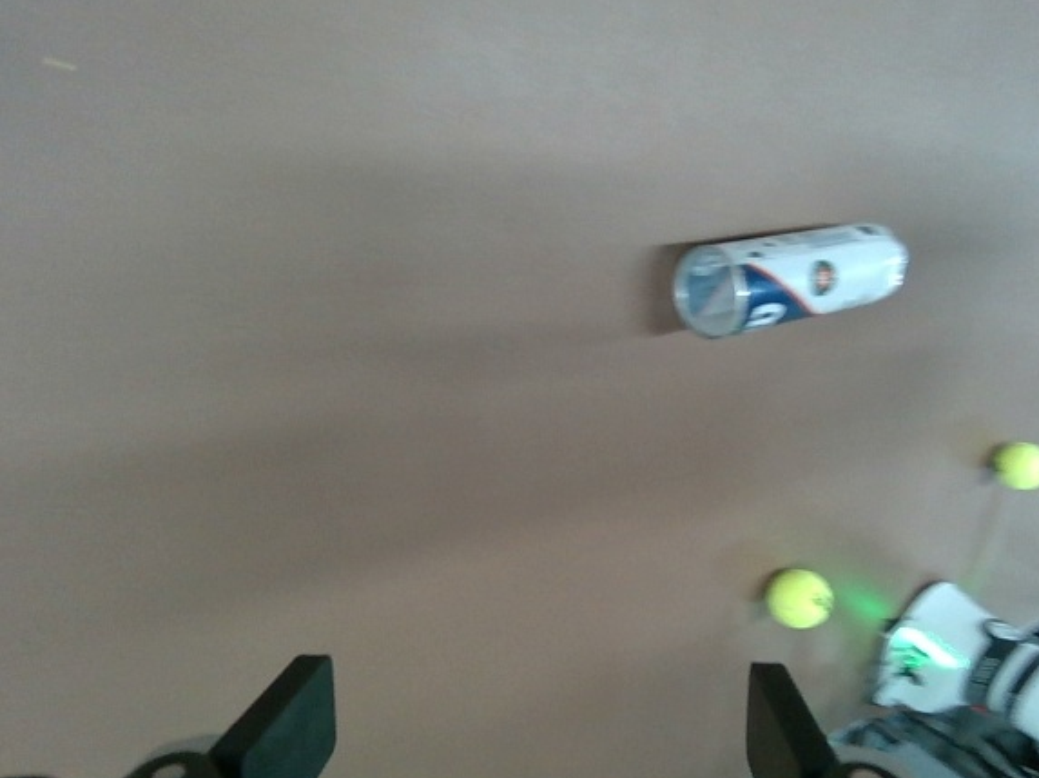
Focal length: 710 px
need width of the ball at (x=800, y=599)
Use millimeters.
Maybe 75 mm.

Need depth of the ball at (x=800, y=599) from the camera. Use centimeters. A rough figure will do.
I'd estimate 79 cm.

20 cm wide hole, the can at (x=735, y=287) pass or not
Yep.

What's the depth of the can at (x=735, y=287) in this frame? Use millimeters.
I'd say 540 mm.

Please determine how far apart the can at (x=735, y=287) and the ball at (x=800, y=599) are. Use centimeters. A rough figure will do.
The distance is about 41 cm.

